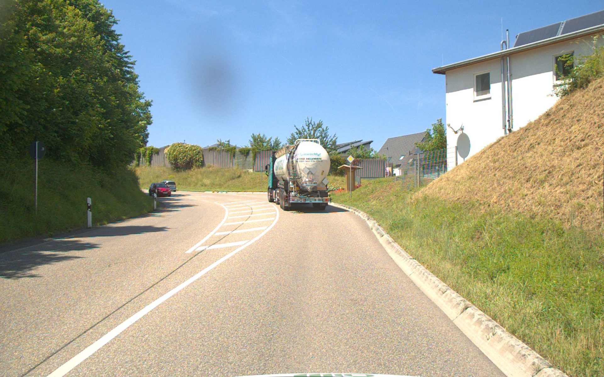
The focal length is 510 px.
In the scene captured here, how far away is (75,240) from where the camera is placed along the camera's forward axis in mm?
14506

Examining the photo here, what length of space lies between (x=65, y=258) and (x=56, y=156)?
15.3 meters

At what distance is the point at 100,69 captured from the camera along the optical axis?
3005 centimetres

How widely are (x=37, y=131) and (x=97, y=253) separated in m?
11.7

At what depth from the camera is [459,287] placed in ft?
22.8

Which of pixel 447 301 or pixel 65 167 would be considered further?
pixel 65 167

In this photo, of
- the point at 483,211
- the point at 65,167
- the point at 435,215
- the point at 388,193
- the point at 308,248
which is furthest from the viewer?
the point at 388,193

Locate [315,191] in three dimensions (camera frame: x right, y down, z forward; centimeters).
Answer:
(48, 29, 2793)

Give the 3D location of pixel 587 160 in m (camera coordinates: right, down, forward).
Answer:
(5.07, -0.43, 9.17)

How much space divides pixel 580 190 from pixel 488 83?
660 inches

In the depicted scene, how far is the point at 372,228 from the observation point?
1828 cm

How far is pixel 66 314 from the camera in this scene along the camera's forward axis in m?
6.07

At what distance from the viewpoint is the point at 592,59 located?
13.1 metres

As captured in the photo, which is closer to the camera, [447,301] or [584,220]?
[447,301]

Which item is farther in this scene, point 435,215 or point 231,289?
point 435,215

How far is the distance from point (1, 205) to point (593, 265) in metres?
15.9

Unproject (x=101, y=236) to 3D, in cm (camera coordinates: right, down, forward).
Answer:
(-640, 151, 1579)

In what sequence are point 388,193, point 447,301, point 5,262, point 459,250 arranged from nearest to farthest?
point 447,301 < point 459,250 < point 5,262 < point 388,193

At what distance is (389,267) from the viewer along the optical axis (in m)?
10.1

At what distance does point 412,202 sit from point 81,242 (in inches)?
466

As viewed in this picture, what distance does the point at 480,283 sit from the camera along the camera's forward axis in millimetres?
6676

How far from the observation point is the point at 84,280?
8380 mm

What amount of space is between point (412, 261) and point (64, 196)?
16407 millimetres
